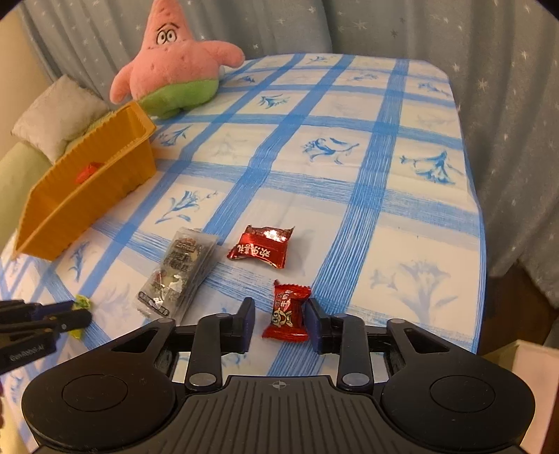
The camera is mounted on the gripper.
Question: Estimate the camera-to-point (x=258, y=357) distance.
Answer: Approx. 16.1 cm

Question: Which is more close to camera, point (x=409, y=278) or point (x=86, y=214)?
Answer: Point (x=409, y=278)

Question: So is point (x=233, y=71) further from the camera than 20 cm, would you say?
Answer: Yes

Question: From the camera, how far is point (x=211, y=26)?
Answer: Approx. 54.6 cm

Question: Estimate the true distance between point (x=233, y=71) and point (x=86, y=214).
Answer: Approx. 45.9 cm

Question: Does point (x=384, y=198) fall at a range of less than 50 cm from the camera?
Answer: Yes

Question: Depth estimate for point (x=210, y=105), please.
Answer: Approx. 40.6 cm

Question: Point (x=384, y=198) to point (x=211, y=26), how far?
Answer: Approx. 73.5 cm

